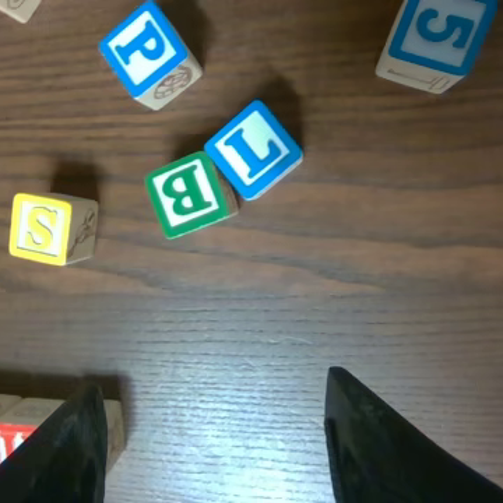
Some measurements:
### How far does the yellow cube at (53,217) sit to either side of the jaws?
6.9 centimetres to the left

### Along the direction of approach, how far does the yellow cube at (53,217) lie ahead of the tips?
approximately 12.3 centimetres

